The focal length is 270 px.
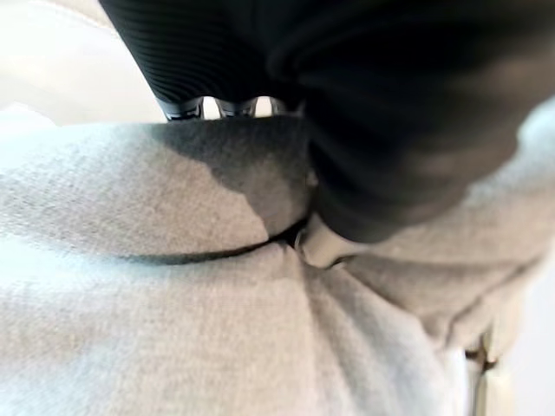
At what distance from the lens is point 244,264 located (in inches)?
3.32

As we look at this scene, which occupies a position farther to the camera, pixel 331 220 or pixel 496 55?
pixel 331 220

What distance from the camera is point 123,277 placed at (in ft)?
0.247

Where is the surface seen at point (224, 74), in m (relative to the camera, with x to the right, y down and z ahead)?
(-0.016, -0.042, 0.075)

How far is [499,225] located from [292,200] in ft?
0.202

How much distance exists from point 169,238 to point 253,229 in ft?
0.079

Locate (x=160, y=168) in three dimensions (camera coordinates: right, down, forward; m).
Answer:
(-0.034, -0.016, 0.076)

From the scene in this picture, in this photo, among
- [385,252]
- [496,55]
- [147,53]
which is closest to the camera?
[496,55]

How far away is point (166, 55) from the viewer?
0.069 m

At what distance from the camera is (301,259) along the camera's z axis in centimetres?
9.5

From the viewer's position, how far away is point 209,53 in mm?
67

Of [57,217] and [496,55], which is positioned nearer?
[496,55]

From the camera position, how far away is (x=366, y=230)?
2.95 inches

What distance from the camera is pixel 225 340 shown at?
0.075 meters

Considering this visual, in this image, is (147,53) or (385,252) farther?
(385,252)

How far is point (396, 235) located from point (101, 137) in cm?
9.1

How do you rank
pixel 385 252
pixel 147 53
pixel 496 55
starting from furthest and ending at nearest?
pixel 385 252, pixel 147 53, pixel 496 55

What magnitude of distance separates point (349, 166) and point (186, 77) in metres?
0.054

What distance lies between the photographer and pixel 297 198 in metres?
0.086

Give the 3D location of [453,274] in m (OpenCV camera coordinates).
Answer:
(0.054, 0.016, 0.087)

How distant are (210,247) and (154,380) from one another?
3.6cm

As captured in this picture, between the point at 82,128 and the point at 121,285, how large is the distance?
4.5cm

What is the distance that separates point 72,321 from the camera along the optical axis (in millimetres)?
73
